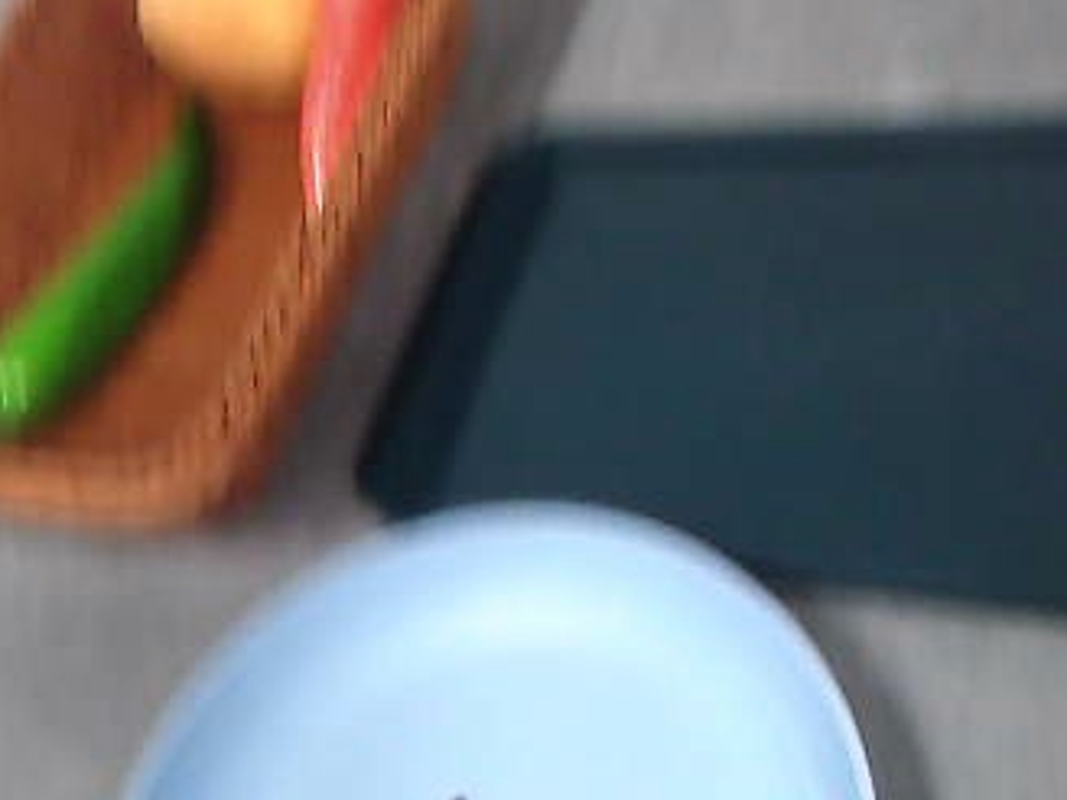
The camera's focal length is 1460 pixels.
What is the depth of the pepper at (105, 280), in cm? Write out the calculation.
Physical size ≈ 3.0 cm
Edge pixels: (75, 256), (146, 314)
Size in the image = sqrt((146 - 75)^2 + (314 - 256)^2) = 92 px
Depth = focal length * physical size / size in the image = 1460 * 3.0 / 92 = 47.6 cm
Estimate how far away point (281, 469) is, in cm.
47.8
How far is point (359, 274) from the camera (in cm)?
49.2
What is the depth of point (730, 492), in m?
0.407
